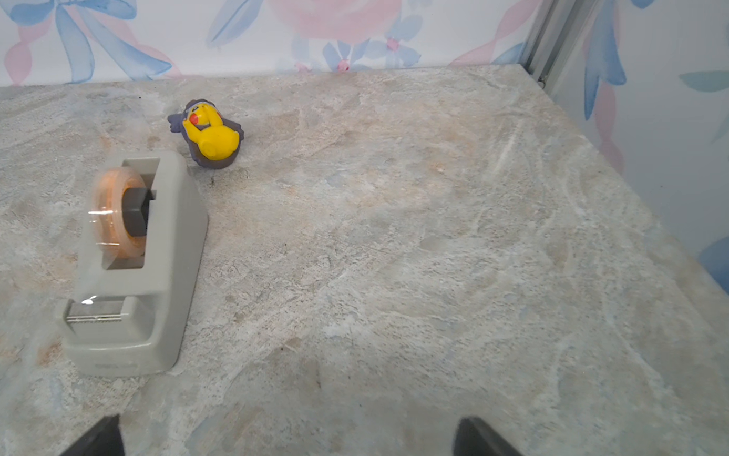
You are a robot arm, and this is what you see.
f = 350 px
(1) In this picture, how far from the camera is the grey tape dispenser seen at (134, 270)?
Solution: Its depth is about 0.162 m.
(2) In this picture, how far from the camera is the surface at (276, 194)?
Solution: Its depth is about 0.260 m.
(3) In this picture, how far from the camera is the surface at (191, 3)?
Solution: Its depth is about 0.346 m.
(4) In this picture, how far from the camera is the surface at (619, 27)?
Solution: Its depth is about 0.381 m.
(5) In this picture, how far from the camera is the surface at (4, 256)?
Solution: Its depth is about 0.194 m.
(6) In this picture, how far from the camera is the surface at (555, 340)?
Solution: Its depth is about 0.215 m.
